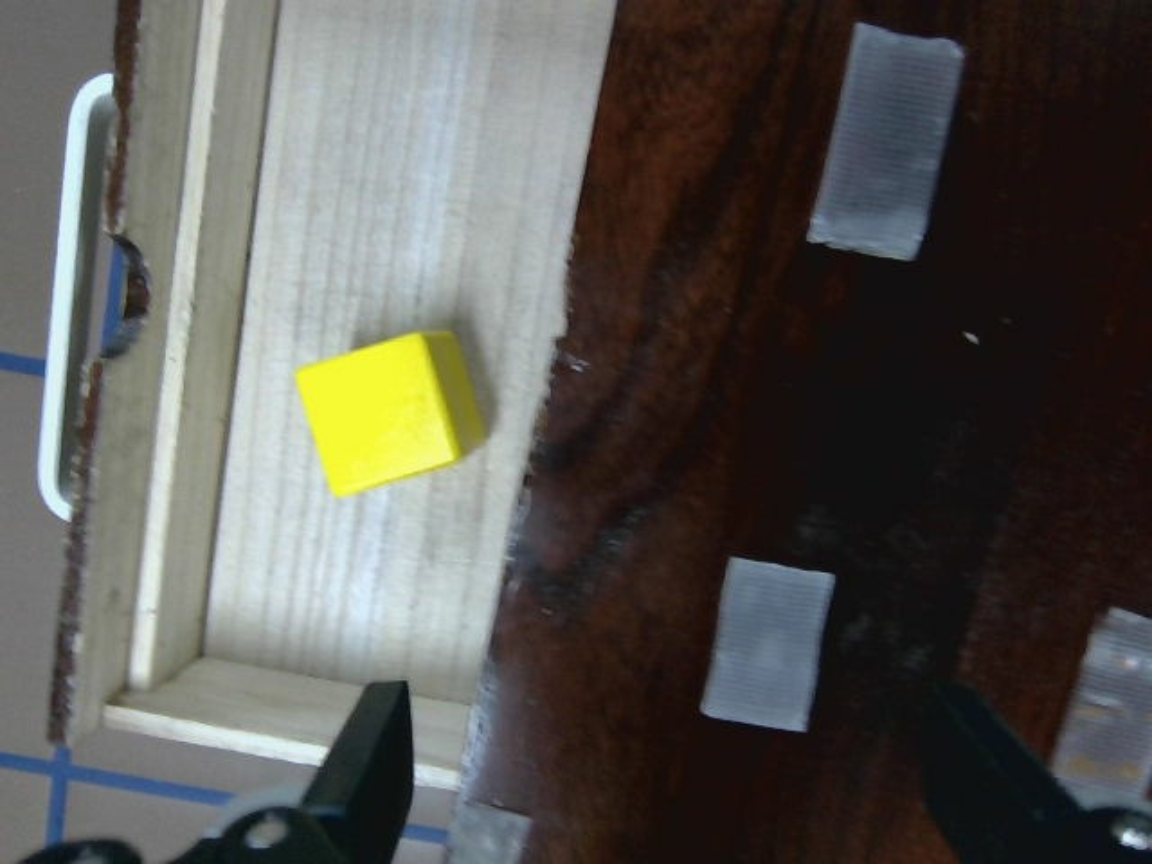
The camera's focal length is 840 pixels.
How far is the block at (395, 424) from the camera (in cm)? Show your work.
Actual size ~ 4.4 cm
Endpoints: (372, 347), (411, 474)
Apparent size = sqrt((411 - 372)**2 + (474 - 347)**2) = 133 px
Depth = focal length * actual size / apparent size = 840 * 4.4 / 133 = 27.8 cm
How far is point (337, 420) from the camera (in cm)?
27.9
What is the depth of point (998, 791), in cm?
11.4
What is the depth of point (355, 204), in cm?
32.0
